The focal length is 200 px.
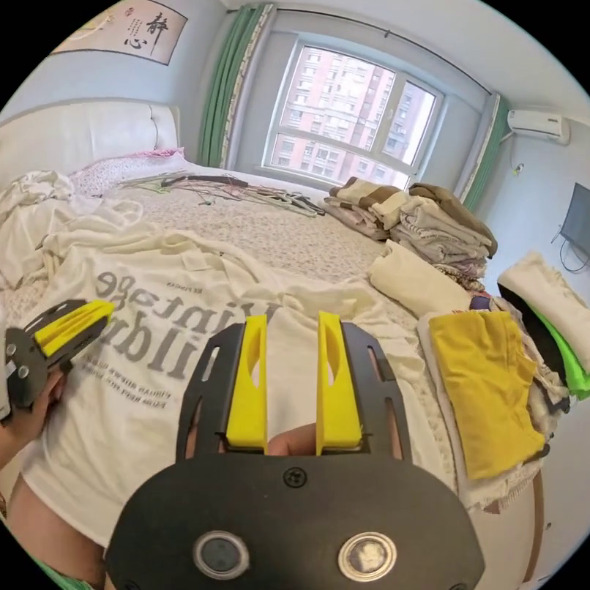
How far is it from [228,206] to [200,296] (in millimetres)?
642

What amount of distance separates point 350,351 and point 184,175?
1544 millimetres

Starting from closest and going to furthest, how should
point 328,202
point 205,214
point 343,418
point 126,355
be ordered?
point 343,418 < point 126,355 < point 205,214 < point 328,202

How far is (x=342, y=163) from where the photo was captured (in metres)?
2.41

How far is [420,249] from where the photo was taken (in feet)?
2.30

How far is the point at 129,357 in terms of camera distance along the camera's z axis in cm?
21.9

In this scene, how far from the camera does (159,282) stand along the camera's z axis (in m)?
0.36

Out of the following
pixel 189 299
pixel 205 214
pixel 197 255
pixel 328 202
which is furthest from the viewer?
pixel 328 202

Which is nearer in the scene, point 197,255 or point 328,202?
point 197,255

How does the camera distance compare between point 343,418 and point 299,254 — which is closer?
point 343,418

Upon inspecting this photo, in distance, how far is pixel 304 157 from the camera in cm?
239.2

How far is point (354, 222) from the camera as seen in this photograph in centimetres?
91.3

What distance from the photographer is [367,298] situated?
335 millimetres

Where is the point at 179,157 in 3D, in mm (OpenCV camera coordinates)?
(-1067, -1325, 1531)

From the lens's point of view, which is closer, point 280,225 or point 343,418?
point 343,418

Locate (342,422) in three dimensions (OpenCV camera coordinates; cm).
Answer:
(1.6, 4.2, 5.9)

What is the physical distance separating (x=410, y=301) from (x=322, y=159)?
8.648ft

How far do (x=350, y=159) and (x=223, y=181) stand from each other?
1964mm

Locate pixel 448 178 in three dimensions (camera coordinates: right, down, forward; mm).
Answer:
(2030, -1620, 2079)

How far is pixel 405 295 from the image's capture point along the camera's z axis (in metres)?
0.47

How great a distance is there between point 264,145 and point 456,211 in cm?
243.5

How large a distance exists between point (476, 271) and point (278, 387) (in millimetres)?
895

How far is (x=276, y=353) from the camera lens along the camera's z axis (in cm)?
28.9
